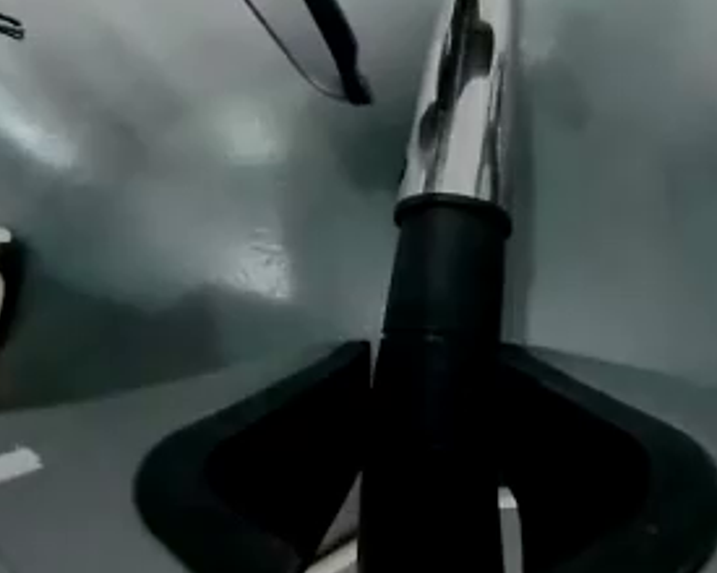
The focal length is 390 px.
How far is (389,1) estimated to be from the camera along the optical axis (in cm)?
22.1

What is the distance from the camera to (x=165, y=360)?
211mm

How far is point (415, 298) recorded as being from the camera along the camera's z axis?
115mm

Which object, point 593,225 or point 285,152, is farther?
point 285,152

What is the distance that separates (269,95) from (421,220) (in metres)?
0.172

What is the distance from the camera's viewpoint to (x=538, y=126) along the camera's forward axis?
0.167 meters

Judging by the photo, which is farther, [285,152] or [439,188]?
[285,152]

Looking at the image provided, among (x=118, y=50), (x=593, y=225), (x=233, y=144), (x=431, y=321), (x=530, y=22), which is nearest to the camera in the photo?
(x=431, y=321)

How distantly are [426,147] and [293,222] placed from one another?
0.103 meters

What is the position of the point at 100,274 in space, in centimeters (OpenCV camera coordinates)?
(-16.4, 0.2, 24.4)

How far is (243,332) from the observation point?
0.199m

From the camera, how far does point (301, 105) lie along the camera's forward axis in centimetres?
22.2

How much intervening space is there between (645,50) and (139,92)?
36.7 centimetres

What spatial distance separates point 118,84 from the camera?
11.63 inches

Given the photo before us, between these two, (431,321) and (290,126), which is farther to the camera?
(290,126)

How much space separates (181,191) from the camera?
0.776ft

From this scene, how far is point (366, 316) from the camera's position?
0.589 feet

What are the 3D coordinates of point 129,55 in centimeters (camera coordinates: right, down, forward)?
(-22.0, -19.0, 30.2)

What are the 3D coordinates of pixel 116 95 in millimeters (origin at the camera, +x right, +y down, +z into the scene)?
(-214, -145, 293)

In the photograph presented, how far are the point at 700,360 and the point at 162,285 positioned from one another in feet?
0.849

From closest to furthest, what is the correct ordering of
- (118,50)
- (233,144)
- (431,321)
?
(431,321)
(233,144)
(118,50)

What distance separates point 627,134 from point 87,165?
0.368 meters
